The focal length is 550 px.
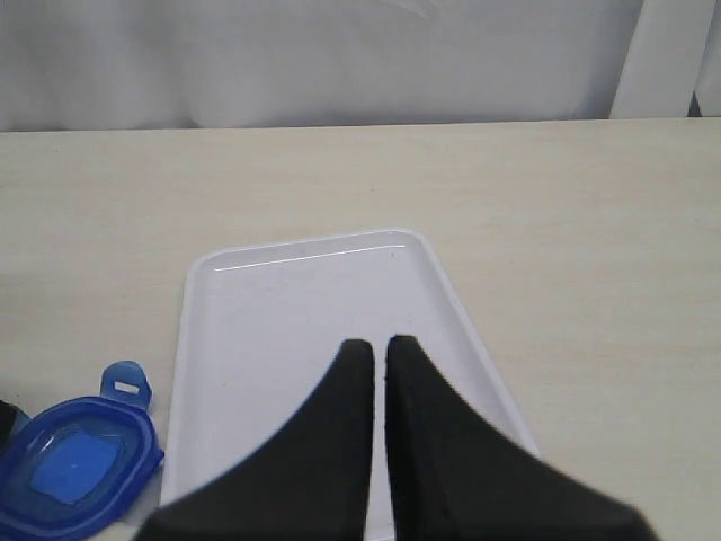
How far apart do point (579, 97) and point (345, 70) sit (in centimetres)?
29.5

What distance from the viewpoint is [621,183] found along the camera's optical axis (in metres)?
0.563

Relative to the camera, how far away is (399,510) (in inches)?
3.68

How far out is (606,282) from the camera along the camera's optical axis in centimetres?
43.3

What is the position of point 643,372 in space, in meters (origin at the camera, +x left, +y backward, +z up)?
(-0.182, -0.358, -0.080)

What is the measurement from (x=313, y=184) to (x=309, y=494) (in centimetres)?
53.2

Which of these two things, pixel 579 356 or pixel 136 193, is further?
pixel 136 193

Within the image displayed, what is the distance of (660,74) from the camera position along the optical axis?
0.662 m

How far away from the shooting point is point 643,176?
0.576 metres

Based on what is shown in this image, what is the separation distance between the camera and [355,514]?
0.181ft

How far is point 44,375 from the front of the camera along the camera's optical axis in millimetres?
369

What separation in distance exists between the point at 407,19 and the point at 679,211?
0.364 m

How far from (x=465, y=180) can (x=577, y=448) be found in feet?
1.058

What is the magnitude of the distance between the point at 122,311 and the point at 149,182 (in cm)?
21.5

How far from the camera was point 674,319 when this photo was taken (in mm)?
397

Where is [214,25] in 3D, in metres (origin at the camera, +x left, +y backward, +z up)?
(0.169, -0.653, 0.259)

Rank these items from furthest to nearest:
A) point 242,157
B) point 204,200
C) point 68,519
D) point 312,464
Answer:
point 242,157 > point 204,200 > point 68,519 > point 312,464

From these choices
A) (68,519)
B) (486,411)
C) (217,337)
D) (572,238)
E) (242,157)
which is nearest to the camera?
(68,519)

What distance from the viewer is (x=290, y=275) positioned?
0.449m

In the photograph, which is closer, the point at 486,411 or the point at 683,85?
the point at 486,411

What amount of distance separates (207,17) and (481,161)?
0.356 metres

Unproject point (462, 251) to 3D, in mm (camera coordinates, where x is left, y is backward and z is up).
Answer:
(-88, -472, -4)

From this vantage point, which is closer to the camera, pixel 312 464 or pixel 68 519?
pixel 312 464
